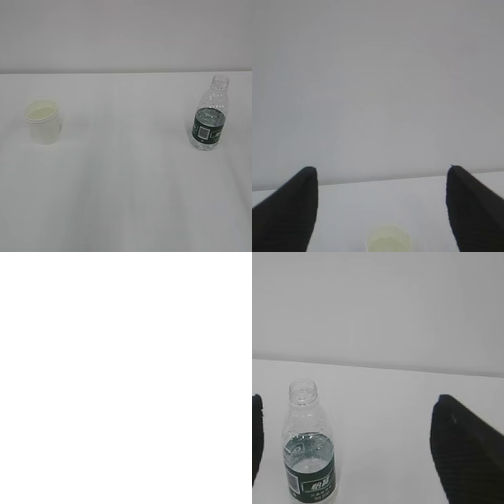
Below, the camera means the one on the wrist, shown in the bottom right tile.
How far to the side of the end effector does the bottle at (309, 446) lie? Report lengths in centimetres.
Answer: Approximately 3.7cm to the left.
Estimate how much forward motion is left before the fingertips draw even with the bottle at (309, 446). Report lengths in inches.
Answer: Around 6.7in to go.
